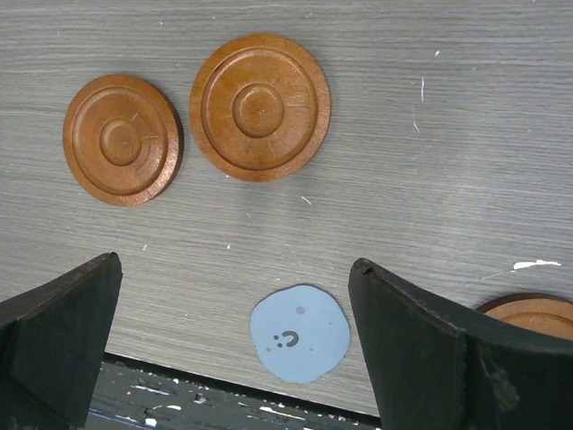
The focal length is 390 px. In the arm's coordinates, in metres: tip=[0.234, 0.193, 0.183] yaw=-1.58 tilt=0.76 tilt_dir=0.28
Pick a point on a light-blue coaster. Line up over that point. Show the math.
Light-blue coaster: pixel (300, 325)
Where the gripper would land: (292, 207)
Offset right in the image ≈ 0.009 m
Offset up in the image ≈ -0.100 m
Image right, in the arm's axes = (cos(yaw), sin(yaw)) = (cos(-1.58), sin(-1.58)) = (-0.009, -1.000)
Image up, in the arm's axes = (-sin(yaw), cos(yaw)) = (1.000, -0.009)
Move = offset right × image right + offset up × image up = 0.009 × (-0.009, -1.000) + (-0.100) × (1.000, -0.009) = (-0.100, -0.008) m
Goal = tip + move = (0.234, 0.193) + (-0.100, -0.008) = (0.134, 0.185) m
Distance to move = √((-0.100)² + (-0.008)²) = 0.100 m
Lined up to begin with (within 0.02 m)? 0.100 ≥ 0.02, so no
